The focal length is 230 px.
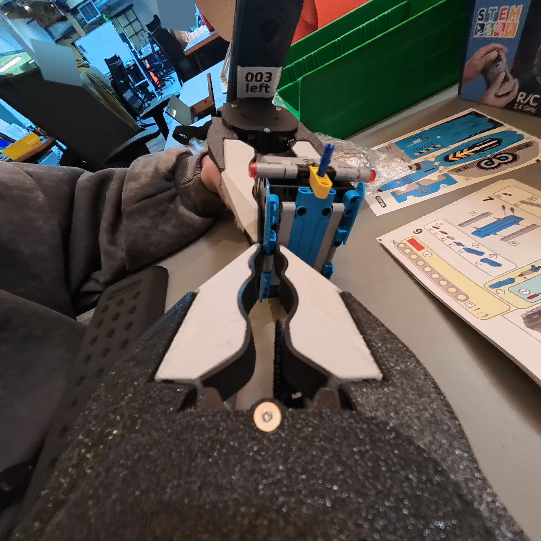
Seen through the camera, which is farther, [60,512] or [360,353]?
[360,353]

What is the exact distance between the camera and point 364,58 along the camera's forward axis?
11.05 inches

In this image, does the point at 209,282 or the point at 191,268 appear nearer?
the point at 209,282

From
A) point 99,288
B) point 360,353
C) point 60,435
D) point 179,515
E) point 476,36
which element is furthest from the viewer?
point 99,288

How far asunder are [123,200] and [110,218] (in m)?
0.04

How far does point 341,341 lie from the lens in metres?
0.07

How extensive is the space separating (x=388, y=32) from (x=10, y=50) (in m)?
7.24

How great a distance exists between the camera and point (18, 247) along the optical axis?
278mm

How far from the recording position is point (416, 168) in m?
0.26

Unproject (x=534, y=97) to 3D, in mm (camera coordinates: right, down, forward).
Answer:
(275, -180, 237)

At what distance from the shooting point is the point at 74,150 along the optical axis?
872mm

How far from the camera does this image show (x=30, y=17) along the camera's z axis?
13.819 feet

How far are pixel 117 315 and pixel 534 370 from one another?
0.35 meters

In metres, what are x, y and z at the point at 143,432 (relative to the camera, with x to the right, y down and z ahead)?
(-0.027, 0.034, 0.049)

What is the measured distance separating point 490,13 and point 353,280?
1.027ft

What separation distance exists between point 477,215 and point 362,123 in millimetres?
232

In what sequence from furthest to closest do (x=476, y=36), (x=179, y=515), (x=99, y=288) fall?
(x=99, y=288), (x=476, y=36), (x=179, y=515)

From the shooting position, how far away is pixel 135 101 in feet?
11.30

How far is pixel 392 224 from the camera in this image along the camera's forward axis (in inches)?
9.10

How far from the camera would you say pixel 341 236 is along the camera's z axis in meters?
0.15

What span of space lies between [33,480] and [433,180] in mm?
450

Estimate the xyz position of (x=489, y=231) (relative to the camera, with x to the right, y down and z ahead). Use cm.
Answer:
(17.9, -3.2, 18.7)
